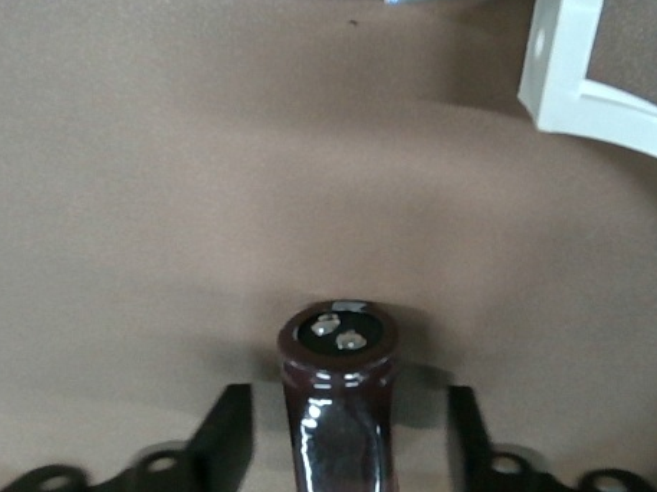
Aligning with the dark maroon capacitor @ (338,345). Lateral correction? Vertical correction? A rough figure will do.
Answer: 0 cm left, 3 cm up.
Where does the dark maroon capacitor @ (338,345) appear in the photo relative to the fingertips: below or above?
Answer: Above.
